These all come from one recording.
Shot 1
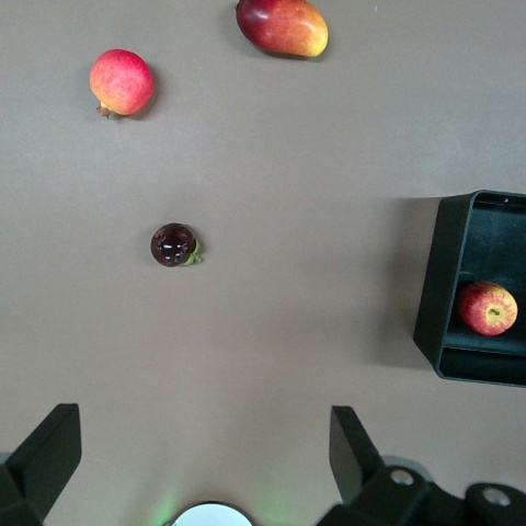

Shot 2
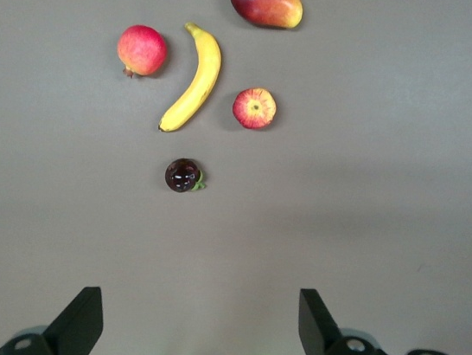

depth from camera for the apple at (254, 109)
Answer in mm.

around 543 mm

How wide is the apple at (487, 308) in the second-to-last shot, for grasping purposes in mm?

around 73 mm

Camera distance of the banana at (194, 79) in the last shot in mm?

around 569 mm

